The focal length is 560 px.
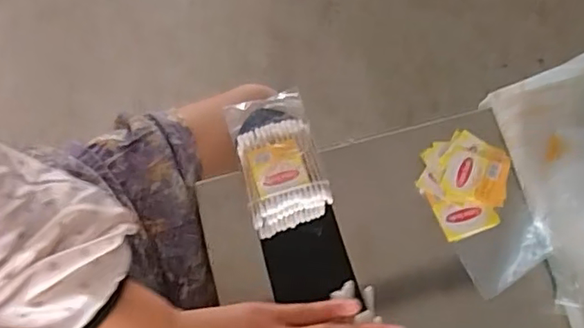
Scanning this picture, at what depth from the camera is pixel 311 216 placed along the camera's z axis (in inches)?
16.72

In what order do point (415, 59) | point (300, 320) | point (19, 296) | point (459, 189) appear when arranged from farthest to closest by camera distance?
point (415, 59) → point (459, 189) → point (300, 320) → point (19, 296)

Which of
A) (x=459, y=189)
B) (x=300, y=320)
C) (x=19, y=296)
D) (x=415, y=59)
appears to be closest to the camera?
(x=19, y=296)

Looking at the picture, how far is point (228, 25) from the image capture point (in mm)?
1233

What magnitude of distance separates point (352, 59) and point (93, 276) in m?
0.95

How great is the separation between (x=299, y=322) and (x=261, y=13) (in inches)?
37.67

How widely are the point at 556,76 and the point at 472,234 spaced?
17.0 cm

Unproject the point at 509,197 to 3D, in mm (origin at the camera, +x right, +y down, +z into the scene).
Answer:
(168, 26, 429)

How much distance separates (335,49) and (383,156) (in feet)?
2.52

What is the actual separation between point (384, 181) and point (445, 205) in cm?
5.1

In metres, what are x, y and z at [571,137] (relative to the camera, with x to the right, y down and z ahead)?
(0.218, -0.021, 0.433)

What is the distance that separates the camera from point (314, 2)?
120.9 cm

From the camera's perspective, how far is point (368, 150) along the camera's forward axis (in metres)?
0.46

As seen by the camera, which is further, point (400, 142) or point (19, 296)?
point (400, 142)

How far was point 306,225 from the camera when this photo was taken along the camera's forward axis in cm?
42.3

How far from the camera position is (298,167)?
1.418ft

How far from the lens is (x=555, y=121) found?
0.45 m

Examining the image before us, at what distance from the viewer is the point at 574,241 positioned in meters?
0.38

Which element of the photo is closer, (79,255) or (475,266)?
(79,255)

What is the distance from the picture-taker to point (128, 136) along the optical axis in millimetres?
458

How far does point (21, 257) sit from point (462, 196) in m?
0.31

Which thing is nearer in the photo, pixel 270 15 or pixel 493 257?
pixel 493 257

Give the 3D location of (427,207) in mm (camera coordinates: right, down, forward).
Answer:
(105, 34, 431)
